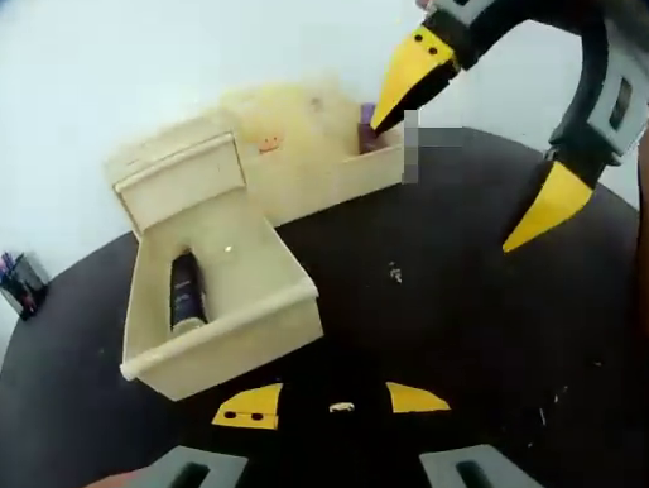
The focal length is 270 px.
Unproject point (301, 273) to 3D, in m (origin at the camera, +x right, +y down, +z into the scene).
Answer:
(-0.014, 0.017, 0.156)

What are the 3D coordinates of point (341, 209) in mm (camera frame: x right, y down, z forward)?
(20, -41, 314)

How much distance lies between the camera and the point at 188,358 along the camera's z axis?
0.130 metres

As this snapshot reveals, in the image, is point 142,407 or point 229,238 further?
point 229,238

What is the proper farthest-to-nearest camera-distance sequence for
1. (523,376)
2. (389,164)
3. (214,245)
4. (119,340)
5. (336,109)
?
(336,109) → (389,164) → (214,245) → (119,340) → (523,376)

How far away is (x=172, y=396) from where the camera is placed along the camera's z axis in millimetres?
140

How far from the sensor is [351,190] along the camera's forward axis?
324mm

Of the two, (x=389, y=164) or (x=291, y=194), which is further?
(x=389, y=164)

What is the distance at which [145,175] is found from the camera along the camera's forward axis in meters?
0.207

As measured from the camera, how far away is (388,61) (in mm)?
452

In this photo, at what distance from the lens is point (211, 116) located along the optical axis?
21.2 centimetres

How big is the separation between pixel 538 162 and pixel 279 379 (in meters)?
0.571

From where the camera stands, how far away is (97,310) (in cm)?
23.5

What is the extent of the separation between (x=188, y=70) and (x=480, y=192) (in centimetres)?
47.1

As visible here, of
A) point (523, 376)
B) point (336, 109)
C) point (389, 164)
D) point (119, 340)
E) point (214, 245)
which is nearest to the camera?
point (523, 376)

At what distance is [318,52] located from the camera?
15.56 inches

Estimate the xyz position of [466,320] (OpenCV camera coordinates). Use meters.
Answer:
(0.102, 0.053, 0.166)

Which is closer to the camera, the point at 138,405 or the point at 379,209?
the point at 138,405

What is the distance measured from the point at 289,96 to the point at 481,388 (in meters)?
0.392

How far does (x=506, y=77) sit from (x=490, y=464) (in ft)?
2.294

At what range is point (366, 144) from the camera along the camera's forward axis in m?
0.338

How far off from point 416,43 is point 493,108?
620mm

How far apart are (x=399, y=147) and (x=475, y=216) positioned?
0.424ft
